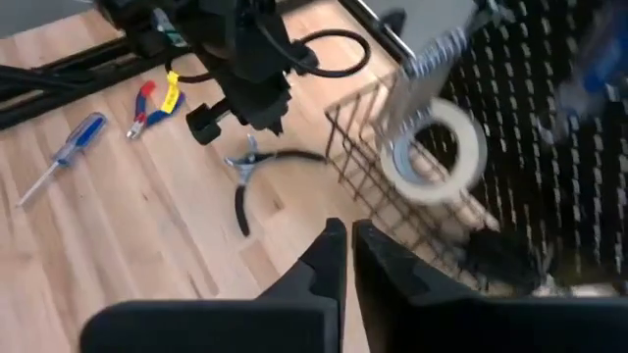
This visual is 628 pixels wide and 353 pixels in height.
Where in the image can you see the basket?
(393,186)

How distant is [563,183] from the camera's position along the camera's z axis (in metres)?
0.319

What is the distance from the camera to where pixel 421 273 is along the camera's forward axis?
2.65 inches

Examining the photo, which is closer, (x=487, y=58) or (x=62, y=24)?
(x=487, y=58)

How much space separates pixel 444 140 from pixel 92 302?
1.555ft

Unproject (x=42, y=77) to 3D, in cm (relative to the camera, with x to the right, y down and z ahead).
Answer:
(-40.4, -14.5, 45.8)

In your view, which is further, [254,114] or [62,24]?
[62,24]

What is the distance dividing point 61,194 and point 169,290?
21.5cm

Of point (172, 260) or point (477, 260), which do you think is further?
point (172, 260)

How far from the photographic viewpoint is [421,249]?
1.451 ft

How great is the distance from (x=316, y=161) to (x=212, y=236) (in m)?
0.186

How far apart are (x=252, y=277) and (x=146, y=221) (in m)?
0.169

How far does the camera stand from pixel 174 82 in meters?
0.529

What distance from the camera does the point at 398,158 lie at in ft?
1.255

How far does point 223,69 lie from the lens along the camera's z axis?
1.099 feet

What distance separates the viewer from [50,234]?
16.52 inches

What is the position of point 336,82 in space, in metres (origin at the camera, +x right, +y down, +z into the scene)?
(0.028, -0.166, 0.555)

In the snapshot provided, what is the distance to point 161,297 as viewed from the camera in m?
0.398
